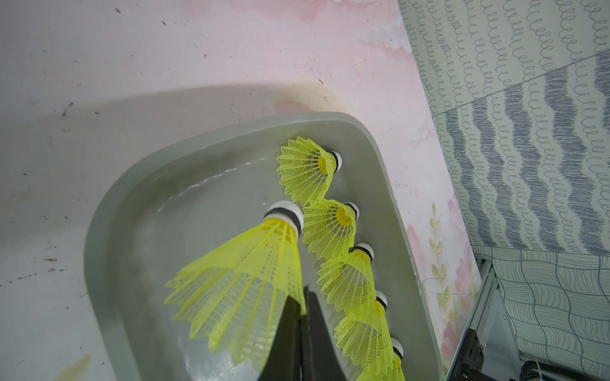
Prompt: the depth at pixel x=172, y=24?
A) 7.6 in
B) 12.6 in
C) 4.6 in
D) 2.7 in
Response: A

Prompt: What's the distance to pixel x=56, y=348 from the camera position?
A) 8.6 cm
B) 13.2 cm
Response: B

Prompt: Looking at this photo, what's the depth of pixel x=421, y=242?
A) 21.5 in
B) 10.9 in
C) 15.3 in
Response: C

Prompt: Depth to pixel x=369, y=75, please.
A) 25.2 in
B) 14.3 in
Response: B

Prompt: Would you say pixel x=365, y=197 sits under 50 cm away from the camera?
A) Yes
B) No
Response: A

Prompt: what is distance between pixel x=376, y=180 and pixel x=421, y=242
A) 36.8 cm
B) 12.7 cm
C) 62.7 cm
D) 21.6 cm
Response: D

